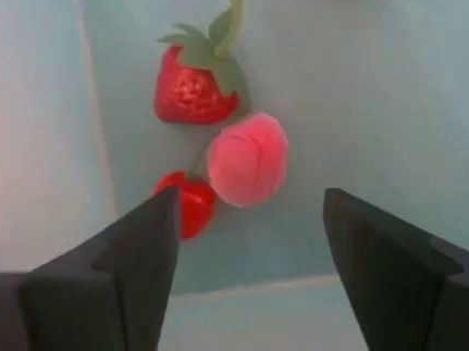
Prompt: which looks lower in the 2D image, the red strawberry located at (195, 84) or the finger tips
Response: the finger tips

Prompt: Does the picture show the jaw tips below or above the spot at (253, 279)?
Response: above

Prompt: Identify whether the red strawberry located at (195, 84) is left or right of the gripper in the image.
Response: left

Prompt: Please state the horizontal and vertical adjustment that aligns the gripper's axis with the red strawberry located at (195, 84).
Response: left 1.8 cm, up 3.5 cm

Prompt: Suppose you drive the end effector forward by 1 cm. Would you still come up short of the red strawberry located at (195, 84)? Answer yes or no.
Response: yes

